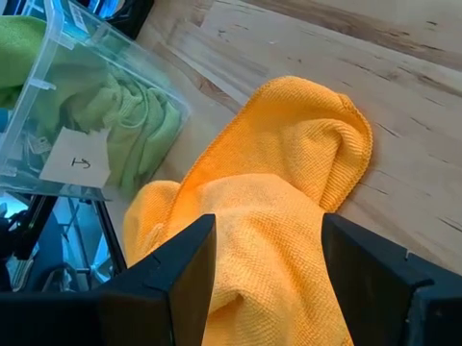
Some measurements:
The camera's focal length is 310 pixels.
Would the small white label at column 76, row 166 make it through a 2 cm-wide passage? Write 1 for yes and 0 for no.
0

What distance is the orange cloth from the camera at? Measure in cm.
Approximately 23.7 cm.

